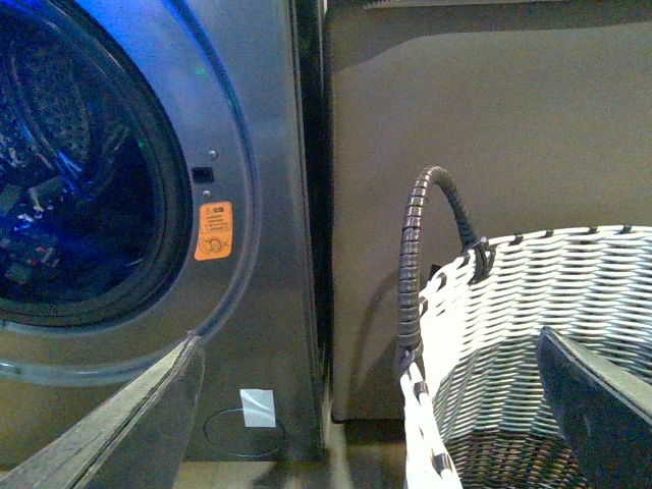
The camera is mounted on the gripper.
Operator: What's the distance from my viewpoint to the looped handle? Use centimeters. Digits only.
Robot: 21.6
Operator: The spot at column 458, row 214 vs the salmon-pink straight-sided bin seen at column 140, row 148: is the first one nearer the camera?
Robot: Not in view.
Operator: Is a woven white-and-dark basket in the frame?
Robot: Yep.
